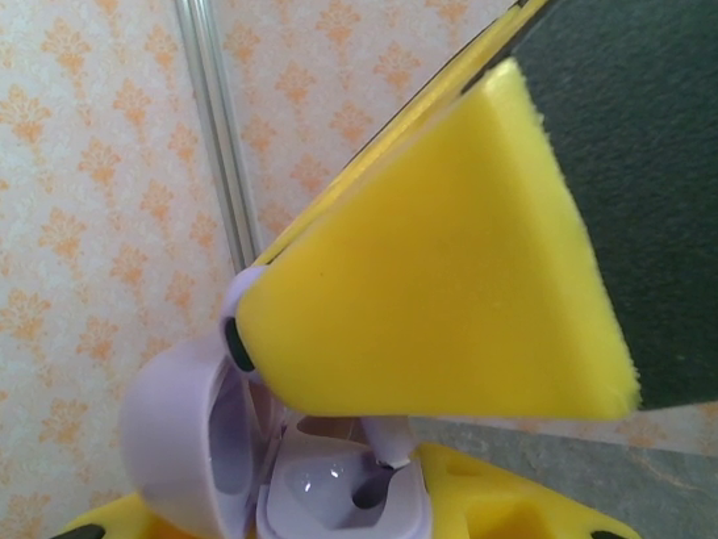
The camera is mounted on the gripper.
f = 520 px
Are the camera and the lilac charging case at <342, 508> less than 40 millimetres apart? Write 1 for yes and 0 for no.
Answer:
0
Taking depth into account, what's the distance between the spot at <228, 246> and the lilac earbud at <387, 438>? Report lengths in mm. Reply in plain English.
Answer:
Around 745 millimetres.
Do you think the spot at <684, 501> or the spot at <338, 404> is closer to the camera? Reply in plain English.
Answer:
The spot at <338, 404>, it seems.
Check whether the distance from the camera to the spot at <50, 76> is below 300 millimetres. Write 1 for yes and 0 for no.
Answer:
0
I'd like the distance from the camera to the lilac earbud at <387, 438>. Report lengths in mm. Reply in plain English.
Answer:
It's about 71 millimetres away.
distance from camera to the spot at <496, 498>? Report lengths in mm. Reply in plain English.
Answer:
Roughly 68 millimetres from the viewpoint.
